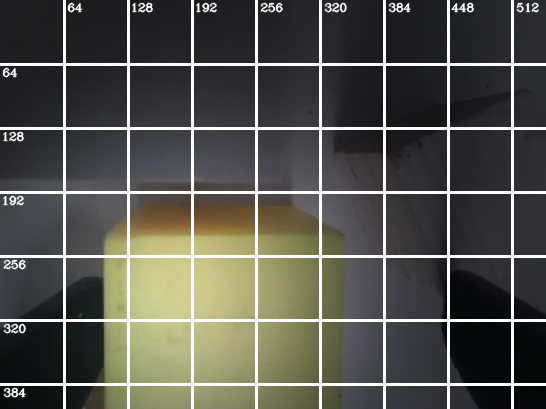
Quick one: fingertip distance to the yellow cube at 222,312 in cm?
2.0 centimeters
